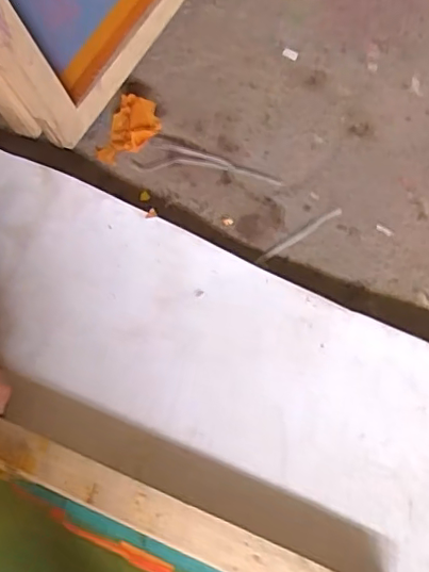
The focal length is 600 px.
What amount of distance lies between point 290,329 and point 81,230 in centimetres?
23.8

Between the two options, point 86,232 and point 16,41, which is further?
point 86,232

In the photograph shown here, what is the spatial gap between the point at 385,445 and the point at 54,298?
34.8 cm

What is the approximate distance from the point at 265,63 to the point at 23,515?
566 millimetres

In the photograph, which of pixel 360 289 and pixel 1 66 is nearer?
pixel 1 66

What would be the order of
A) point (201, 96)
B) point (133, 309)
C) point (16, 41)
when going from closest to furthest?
point (16, 41), point (133, 309), point (201, 96)

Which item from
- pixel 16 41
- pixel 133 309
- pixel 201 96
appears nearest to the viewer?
pixel 16 41

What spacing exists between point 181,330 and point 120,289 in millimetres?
75

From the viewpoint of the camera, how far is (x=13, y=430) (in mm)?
544

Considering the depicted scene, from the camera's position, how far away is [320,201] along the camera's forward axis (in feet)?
2.304

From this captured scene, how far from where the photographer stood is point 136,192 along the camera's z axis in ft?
2.197

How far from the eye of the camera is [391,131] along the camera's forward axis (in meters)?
0.744

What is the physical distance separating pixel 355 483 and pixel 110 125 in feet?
1.454

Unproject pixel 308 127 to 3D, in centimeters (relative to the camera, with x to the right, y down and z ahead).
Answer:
(11.3, -19.5, 72.8)

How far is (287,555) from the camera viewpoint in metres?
0.560

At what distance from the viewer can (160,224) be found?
0.650 meters

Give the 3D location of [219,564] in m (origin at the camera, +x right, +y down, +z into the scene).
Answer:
(0.000, 0.223, 0.553)

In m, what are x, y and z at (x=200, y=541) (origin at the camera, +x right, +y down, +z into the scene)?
(-0.016, 0.207, 0.552)

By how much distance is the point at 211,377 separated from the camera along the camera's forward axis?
0.629m

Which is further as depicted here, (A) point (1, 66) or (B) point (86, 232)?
(B) point (86, 232)

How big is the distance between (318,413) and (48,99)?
1.361ft

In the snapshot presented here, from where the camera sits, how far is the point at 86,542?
0.565 metres

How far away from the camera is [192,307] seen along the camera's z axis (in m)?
0.640
